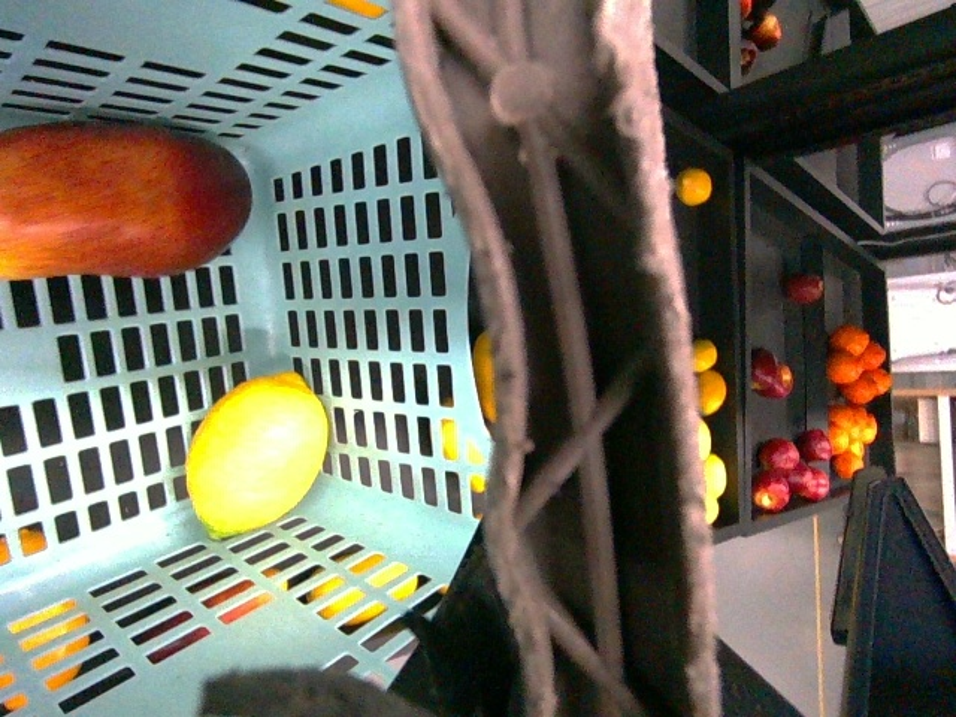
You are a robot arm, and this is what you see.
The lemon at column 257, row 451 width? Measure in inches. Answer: 2.9 in
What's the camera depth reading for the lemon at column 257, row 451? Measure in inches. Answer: 11.5 in
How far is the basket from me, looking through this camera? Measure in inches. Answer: 12.0 in
